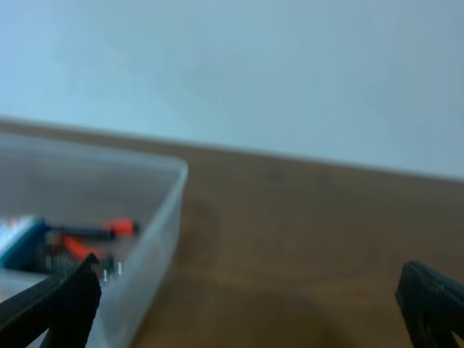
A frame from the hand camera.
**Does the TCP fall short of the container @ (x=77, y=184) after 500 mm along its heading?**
No.

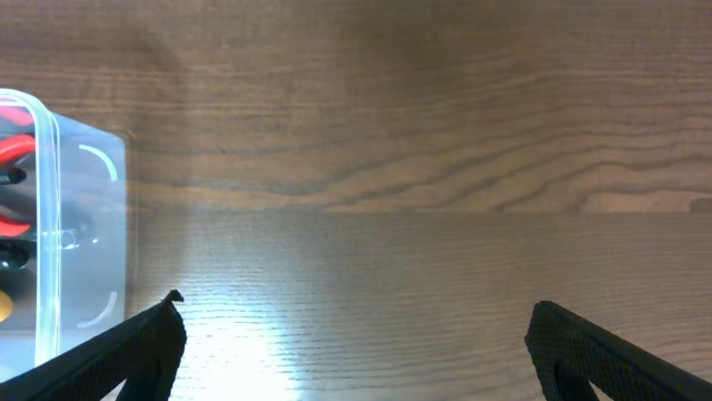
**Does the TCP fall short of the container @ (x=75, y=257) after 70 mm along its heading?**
Yes.

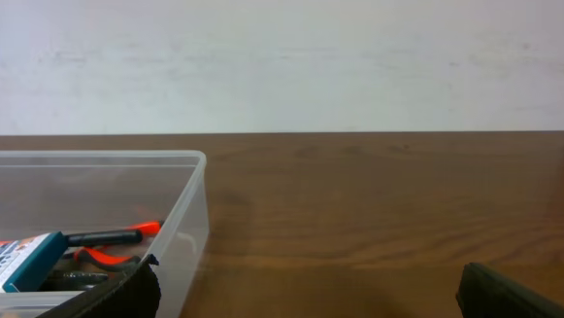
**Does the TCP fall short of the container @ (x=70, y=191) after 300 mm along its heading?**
No.

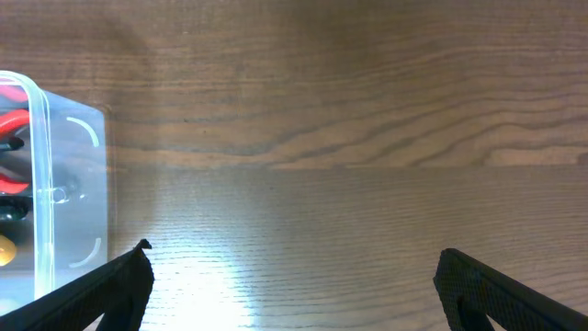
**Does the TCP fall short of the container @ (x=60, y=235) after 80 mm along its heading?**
Yes.

